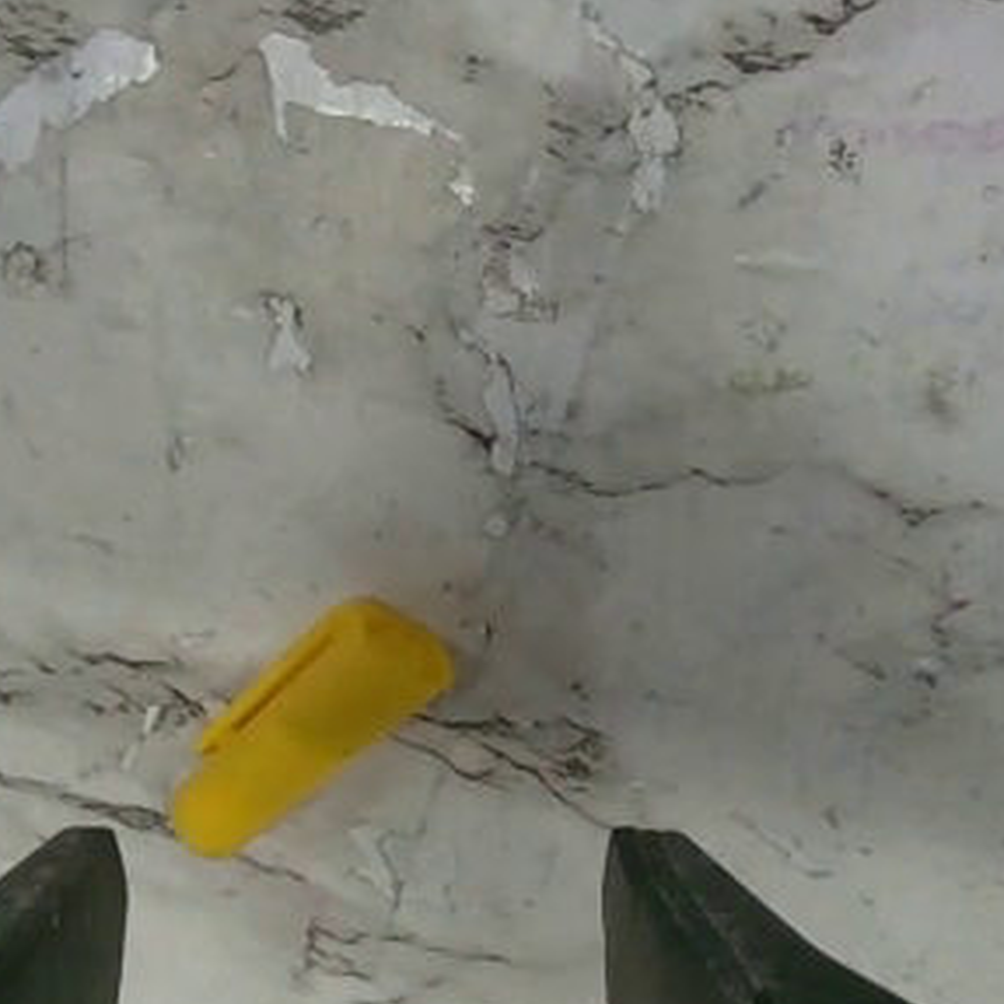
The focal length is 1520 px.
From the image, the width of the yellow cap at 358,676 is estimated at 1.3 cm.
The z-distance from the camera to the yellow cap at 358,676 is 16.9 cm.
